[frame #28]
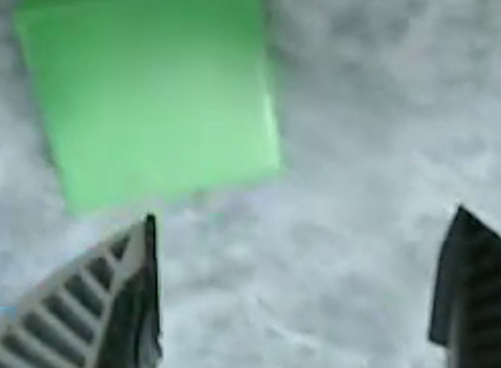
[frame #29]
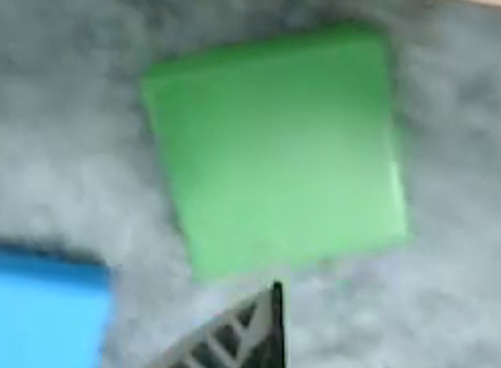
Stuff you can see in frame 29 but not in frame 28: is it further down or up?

up

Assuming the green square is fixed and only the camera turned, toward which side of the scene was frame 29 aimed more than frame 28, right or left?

left

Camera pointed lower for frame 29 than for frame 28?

no

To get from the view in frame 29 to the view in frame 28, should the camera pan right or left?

right

